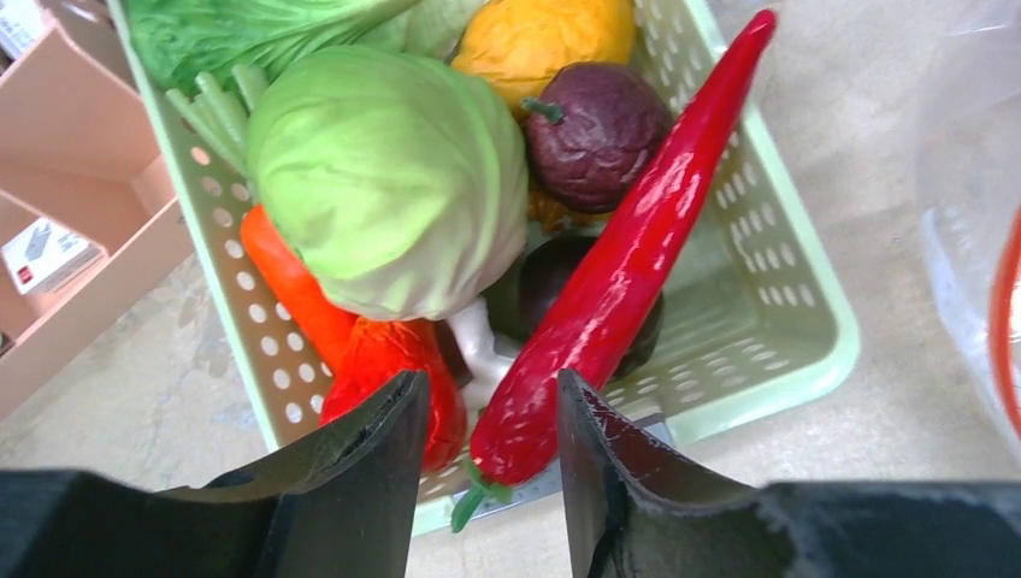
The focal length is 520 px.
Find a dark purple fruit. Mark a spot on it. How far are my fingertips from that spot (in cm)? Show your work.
Where the fingertips would meet: pixel (492, 378), depth ≈ 14.8 cm
Dark purple fruit: pixel (596, 121), depth ≈ 17.5 cm
Ahead = object depth - fingertip depth = 17.5 - 14.8 = 2.7 cm
Right of the fingertips ≈ 3.4 cm
Down from the fingertips ≈ -8.2 cm
Straight-line distance = sqrt(ahead^2 + right^2 + down^2) = sqrt(2.7^2 + 3.4^2 + (-8.2)^2) = 9.3 cm
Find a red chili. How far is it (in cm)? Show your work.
Pixel: (626, 253)
Edge pixels: (487, 484), (751, 83)
Size in the image = sqrt((751 - 487)^2 + (484 - 83)^2) = 480 px
Actual size ≈ 15.2 cm
Depth = focal length * actual size / size in the image = 520 * 15.2 / 480 = 16.5 cm
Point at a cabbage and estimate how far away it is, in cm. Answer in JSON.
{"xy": [385, 181], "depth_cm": 14.5}
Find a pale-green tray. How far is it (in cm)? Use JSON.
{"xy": [783, 349], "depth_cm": 18.3}
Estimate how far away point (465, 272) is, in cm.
16.6
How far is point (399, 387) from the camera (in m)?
0.12
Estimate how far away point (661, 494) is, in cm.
6.5
